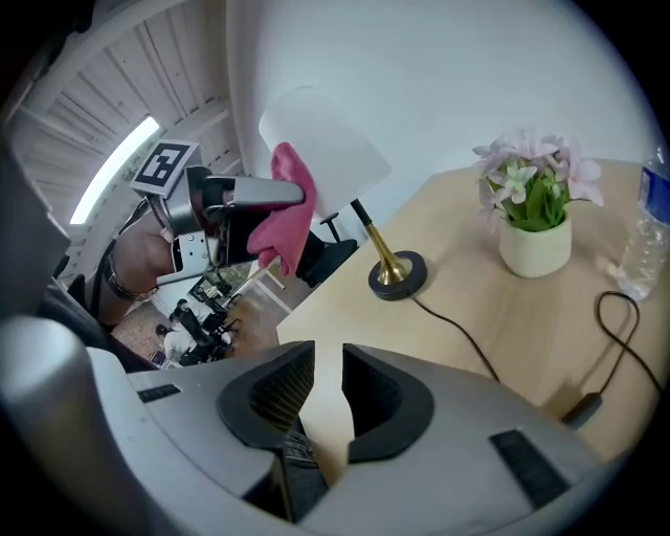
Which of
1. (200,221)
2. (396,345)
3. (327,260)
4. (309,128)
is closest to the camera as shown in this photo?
(200,221)

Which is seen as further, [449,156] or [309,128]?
[449,156]

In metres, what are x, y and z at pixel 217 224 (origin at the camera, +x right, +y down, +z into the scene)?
(-0.130, -0.046, 0.152)

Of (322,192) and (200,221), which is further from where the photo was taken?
(322,192)

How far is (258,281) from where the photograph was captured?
1573mm

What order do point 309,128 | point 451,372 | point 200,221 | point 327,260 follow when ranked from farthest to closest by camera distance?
point 327,260
point 309,128
point 200,221
point 451,372

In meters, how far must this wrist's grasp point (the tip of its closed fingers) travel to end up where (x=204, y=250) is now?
0.137

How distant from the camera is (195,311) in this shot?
2.020 metres

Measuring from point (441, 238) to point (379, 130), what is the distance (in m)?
0.788

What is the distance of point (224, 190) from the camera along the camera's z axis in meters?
0.131

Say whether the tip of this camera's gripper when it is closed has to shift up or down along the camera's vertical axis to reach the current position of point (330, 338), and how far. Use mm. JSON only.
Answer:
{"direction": "down", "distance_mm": 108}

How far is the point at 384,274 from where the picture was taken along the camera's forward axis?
0.329 metres

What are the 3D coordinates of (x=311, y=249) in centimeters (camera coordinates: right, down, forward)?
(-21.9, -16.4, 160.7)

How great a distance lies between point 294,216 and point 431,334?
0.836 ft

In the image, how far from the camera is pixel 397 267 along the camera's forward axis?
31.2 centimetres

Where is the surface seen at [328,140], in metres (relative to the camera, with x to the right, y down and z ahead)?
(-0.006, -0.164, 0.175)

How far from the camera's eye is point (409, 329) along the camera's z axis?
9.48 inches

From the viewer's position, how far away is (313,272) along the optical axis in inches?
57.11

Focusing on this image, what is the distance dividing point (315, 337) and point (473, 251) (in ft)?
1.299

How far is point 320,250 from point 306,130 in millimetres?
1521

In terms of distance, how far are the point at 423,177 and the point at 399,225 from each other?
0.504 m

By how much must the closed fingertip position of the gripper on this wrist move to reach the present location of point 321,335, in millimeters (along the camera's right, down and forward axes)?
(-18, 111, 244)

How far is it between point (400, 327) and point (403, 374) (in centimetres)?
21.7

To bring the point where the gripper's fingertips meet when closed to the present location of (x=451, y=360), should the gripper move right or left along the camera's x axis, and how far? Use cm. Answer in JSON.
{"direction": "right", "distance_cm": 16.7}

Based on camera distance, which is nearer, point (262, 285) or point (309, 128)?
point (309, 128)

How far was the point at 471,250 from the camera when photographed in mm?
262

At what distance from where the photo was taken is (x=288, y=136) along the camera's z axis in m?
0.176
